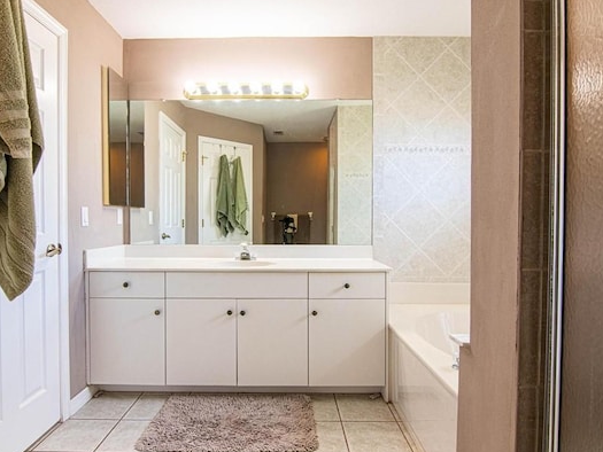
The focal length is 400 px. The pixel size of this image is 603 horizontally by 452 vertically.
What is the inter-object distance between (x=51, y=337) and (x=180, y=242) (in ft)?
3.44

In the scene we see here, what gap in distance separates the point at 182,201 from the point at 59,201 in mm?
931

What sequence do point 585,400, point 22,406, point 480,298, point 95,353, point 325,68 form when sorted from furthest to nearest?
point 325,68
point 95,353
point 22,406
point 480,298
point 585,400

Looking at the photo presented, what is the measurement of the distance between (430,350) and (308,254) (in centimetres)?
111

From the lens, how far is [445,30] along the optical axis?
8.85 feet

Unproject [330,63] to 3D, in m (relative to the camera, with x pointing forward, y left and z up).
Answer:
(2.79, -0.20, 1.12)

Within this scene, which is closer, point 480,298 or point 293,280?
point 480,298

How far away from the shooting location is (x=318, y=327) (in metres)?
2.35

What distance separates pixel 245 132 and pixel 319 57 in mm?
725

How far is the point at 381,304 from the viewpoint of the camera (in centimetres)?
236

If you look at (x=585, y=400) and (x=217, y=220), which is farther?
(x=217, y=220)

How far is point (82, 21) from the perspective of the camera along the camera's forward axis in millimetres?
2212

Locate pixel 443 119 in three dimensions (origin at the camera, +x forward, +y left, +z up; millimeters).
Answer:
(2801, -972, 727)

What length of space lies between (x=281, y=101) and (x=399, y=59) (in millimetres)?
847

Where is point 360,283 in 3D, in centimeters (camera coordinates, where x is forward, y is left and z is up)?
(236, -34, -34)

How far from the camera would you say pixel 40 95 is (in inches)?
71.9

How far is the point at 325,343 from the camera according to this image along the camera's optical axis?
2.35 meters

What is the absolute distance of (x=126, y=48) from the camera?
276 cm

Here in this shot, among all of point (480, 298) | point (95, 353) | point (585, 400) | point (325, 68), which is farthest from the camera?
point (325, 68)

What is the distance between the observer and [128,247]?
9.08 ft

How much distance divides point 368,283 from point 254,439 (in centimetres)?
102

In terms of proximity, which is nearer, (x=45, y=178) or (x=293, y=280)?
(x=45, y=178)

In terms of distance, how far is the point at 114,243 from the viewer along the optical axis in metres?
2.62
